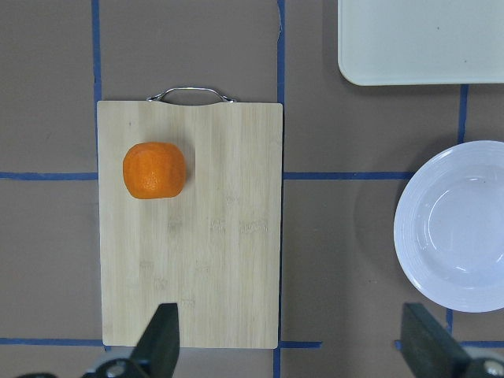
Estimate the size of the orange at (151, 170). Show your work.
Physical span ≈ 7.1 cm
Endpoints: (123, 170), (185, 170)
Span in pixels = 185 − 123 = 62 px
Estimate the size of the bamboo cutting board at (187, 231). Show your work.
Physical span ≈ 32.9 cm
Endpoints: (186, 347), (190, 106)
Span in pixels = √((190 − 186)² + (347 − 106)²) = 241 px
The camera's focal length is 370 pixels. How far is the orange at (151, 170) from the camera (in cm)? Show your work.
Distance from the camera = focal length × physical span ÷ span in pixels = 370 × 7.1 ÷ 62 = 42.4 cm
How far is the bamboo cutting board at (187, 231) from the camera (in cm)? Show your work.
Distance from the camera = focal length × physical span ÷ span in pixels = 370 × 32.9 ÷ 241 = 50.5 cm
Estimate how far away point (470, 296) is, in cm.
48.4
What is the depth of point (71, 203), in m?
0.499
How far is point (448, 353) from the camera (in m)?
0.111
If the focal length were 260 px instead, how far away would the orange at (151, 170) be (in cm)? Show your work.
Distance from the camera = focal length × physical span ÷ span in pixels = 260 × 7.1 ÷ 62 = 29.8 cm
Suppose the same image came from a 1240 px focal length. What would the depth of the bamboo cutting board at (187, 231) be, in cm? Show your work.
Distance from the camera = focal length × physical span ÷ span in pixels = 1240 × 32.9 ÷ 241 = 169.3 cm
